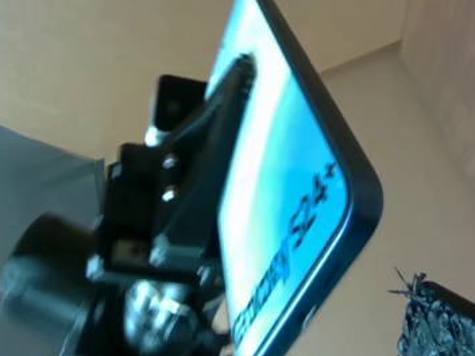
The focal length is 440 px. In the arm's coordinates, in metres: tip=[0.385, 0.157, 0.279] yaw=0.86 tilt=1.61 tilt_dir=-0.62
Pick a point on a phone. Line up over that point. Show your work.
Phone: at (289, 171)
Where the gripper would land: (327, 262)
Offset right in the picture ~ 0.000 m
Offset up in the picture ~ -0.033 m (as if seen from straight overhead; perspective puts the point's pixel above the landing spot)
Picture right, in the arm's axes = (cos(yaw), sin(yaw)) = (cos(0.86), sin(0.86)) = (0.652, 0.758)
Picture up, in the arm's axes = (-sin(yaw), cos(yaw)) = (-0.758, 0.652)
Move = offset right * picture right + offset up * picture up = 0.000 * (0.652, 0.758) + (-0.033) * (-0.758, 0.652) = (0.025, -0.022) m
Target = tip + move = (0.385, 0.157) + (0.025, -0.022) = (0.410, 0.135) m
Length of the move = sqrt(0.025**2 + (-0.022)**2) = 0.033 m
Lined up before the move (within 0.02 m)? 0.033 >= 0.02, so no
